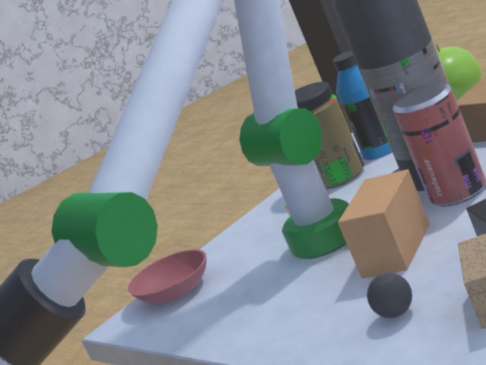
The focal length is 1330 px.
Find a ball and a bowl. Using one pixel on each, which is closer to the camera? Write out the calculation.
Ball: at (389, 295), depth: about 123.4 cm
Bowl: at (169, 277), depth: about 156.3 cm
Depths: 123.4 < 156.3
Answer: ball
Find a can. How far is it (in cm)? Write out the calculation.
Pixel: (440, 144)
Edge pixels: (417, 88), (463, 201)
Apparent size = sqrt((463 - 417)^2 + (201 - 88)^2) = 122 px
Real size: about 13.2 cm
Distance from the camera = focal length * real size / apparent size = 1330 * 13.2 / 122 = 143.9 cm
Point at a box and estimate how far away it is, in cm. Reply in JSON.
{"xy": [384, 224], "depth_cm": 132.4}
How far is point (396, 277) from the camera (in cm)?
124.5
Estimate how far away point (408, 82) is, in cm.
145.4
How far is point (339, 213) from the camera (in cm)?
145.3
